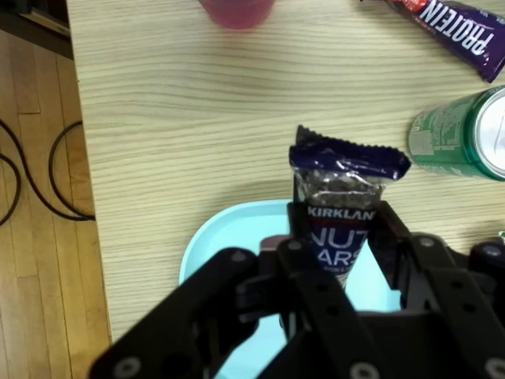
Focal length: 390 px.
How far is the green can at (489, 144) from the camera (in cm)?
22.5
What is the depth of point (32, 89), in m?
1.064
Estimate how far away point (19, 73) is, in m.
1.059
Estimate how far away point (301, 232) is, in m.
0.138
